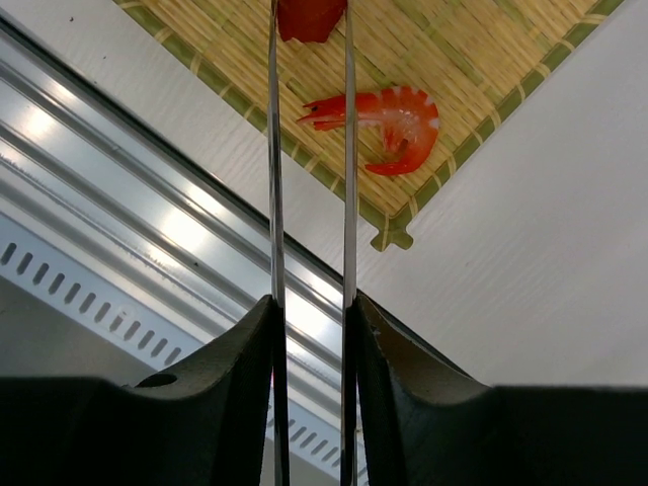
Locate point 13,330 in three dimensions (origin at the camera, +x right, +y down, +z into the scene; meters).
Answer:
(-0.212, 0.057, 0.267)

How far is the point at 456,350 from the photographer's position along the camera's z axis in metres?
0.279

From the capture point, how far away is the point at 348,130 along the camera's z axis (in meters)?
0.209

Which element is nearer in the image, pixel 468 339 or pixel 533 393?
pixel 533 393

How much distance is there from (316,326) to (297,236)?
0.215 ft

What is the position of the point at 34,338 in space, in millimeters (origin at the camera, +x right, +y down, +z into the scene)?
(-199, 63, 270)

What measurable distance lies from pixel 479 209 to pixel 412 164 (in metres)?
0.059

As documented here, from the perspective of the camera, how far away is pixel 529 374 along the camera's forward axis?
287 mm

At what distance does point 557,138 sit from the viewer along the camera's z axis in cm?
23.0

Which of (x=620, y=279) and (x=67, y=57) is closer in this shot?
(x=67, y=57)

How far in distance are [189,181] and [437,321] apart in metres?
0.185

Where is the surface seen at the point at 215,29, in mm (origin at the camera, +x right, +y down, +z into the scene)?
(-56, -111, 202)

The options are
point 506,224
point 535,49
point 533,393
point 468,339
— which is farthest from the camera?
point 468,339

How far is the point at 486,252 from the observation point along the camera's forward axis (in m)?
0.254

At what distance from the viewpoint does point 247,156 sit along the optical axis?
233 millimetres

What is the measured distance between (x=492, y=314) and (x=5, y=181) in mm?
318

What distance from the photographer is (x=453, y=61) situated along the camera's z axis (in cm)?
21.1

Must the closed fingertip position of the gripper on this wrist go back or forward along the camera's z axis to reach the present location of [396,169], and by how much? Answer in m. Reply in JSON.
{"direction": "forward", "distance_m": 0.069}

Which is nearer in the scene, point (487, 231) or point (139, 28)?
point (139, 28)

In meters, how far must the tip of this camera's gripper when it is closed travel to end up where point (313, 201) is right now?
0.105

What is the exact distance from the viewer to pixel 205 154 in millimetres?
232

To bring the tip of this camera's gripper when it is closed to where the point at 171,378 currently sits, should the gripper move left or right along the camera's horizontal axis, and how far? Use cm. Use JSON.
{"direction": "left", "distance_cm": 2.5}

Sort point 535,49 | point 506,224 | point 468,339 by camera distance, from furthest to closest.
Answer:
1. point 468,339
2. point 506,224
3. point 535,49

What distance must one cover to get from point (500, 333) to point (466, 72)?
173mm

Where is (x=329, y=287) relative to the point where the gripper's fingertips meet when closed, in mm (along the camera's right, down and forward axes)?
(7, 7, 113)

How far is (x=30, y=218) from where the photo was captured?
0.789 ft

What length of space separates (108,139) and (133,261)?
2.98 inches
